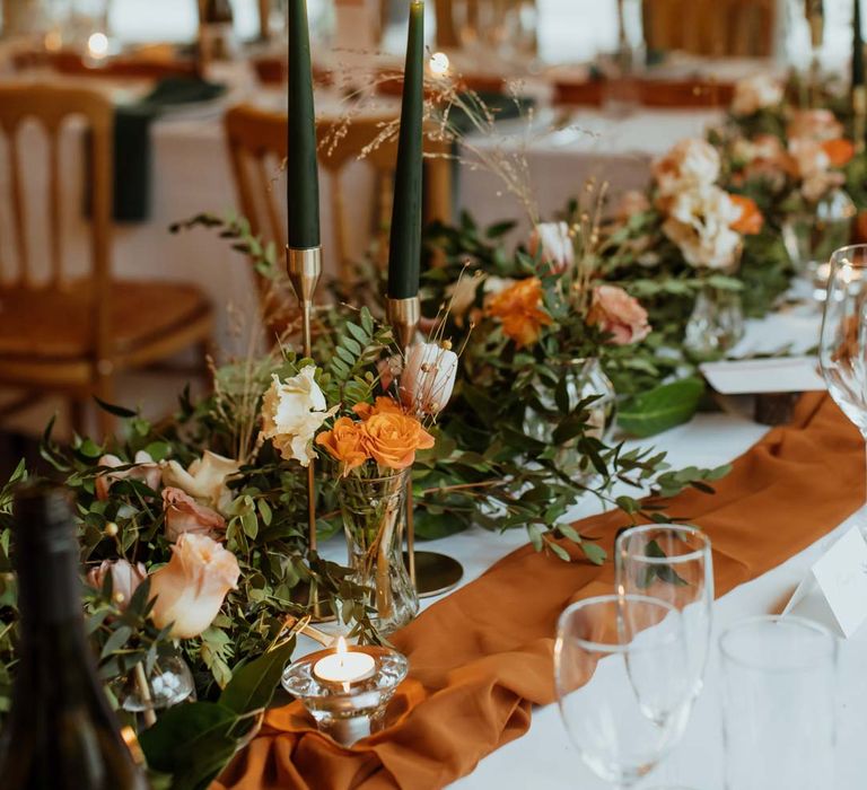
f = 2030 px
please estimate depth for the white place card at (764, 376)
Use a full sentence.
The white place card at (764, 376) is at a depth of 1.96 metres.

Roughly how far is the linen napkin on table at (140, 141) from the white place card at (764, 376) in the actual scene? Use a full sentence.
From the linen napkin on table at (140, 141) to the white place card at (764, 376) it is 1.71 metres.

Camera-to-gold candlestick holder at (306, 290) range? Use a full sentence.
The distance from the camera to the gold candlestick holder at (306, 290) is 1.48 metres.

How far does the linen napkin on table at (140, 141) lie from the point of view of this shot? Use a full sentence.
The depth at the linen napkin on table at (140, 141) is 3.40 metres.

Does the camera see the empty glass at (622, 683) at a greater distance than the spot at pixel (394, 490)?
nope

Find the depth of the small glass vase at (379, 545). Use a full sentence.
In this image, the depth of the small glass vase at (379, 545) is roughly 1.47 metres.

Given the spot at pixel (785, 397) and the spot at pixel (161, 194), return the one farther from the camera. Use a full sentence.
When the spot at pixel (785, 397) and the spot at pixel (161, 194) are compared by camera distance, the farther is the spot at pixel (161, 194).

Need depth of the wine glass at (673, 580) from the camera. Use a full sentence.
The wine glass at (673, 580) lies at roughly 1.20 metres from the camera.

